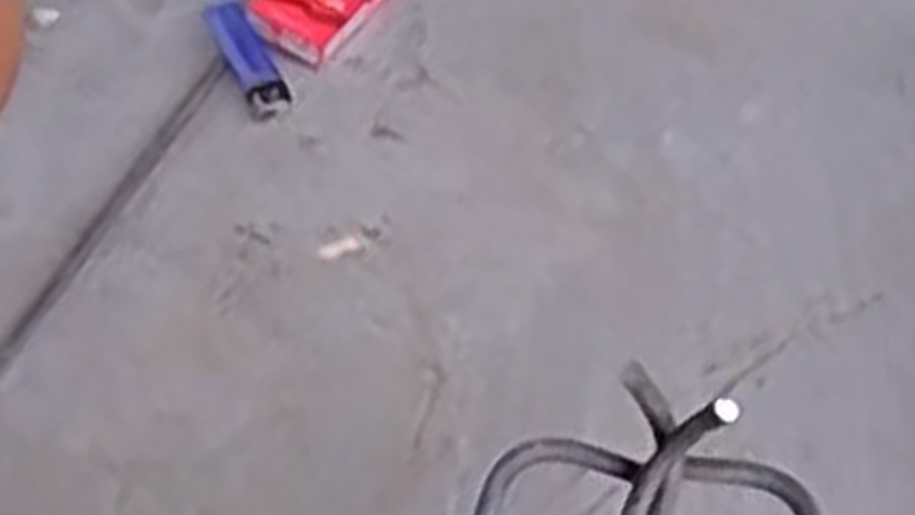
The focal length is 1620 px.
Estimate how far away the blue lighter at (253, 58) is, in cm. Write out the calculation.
Opposite edges: (215, 2), (279, 113)
Actual size ≈ 7.6 cm
Size in pixels = √((279 - 215)² + (113 - 2)²) = 128 px
Depth = focal length · actual size / size in pixels = 1620 · 7.6 / 128 = 96.2 cm
